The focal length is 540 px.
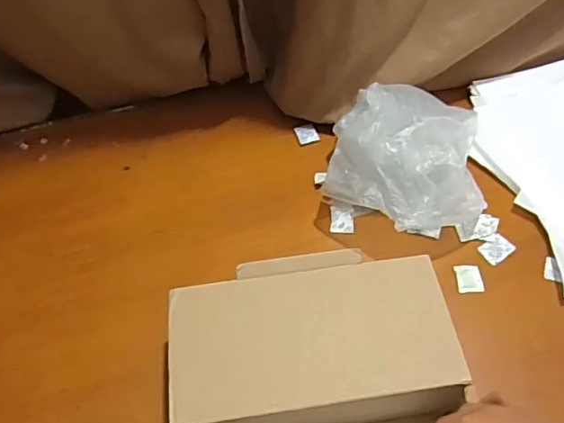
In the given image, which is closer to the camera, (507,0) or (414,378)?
(414,378)

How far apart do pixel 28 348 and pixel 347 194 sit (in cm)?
40.1

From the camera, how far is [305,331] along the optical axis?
51.2 cm

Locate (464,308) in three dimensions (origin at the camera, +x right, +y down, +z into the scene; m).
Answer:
(0.214, 0.113, 0.624)

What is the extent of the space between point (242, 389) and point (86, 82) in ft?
1.57

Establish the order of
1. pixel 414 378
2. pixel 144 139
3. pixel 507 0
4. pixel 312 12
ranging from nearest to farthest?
pixel 414 378, pixel 312 12, pixel 507 0, pixel 144 139

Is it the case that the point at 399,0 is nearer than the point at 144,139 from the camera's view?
Yes

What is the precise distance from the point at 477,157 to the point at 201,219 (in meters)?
0.38

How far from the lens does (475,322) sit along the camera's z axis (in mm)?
616

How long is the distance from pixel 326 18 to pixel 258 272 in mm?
309

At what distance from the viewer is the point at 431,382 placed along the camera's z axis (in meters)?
0.48

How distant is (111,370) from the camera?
59.7 centimetres

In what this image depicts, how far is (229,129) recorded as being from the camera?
78.8cm

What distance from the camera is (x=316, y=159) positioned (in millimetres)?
743

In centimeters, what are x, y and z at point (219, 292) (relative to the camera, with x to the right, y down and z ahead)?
(-6.1, 8.0, 53.1)

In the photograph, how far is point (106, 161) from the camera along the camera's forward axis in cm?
75.7

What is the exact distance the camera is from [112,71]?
0.73 meters

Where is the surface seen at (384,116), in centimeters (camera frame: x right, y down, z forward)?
(12.0, -11.0, 62.5)

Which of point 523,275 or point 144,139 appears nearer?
point 523,275

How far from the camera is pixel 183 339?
50.5cm

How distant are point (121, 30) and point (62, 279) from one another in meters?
0.32

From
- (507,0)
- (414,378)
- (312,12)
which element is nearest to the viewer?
(414,378)

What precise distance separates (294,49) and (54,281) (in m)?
0.41
